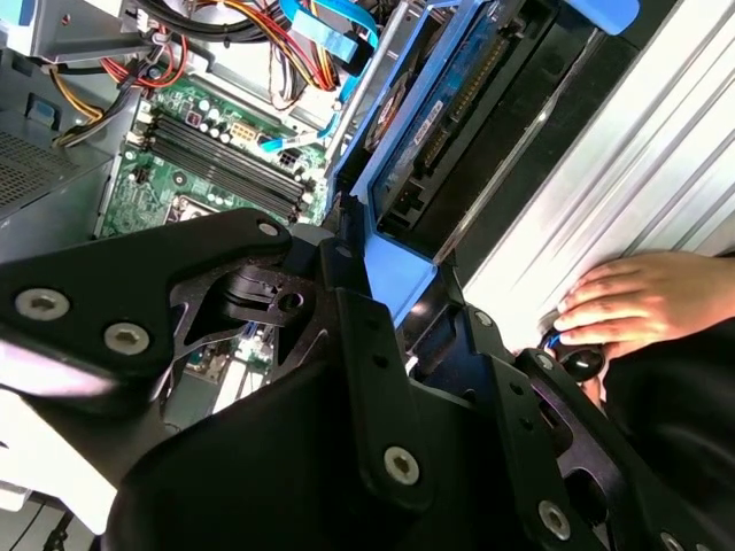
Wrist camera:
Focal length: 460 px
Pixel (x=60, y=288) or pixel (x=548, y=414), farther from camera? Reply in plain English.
Depth comparison of pixel (x=60, y=288) and pixel (x=548, y=414): the farther is pixel (x=548, y=414).
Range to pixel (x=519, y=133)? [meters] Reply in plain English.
Pixel (x=519, y=133) appears at a camera distance of 0.133 meters.
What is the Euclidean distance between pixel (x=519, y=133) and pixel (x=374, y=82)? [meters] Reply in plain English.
distance from pixel (x=519, y=133) to pixel (x=374, y=82) is roughly 0.124 meters
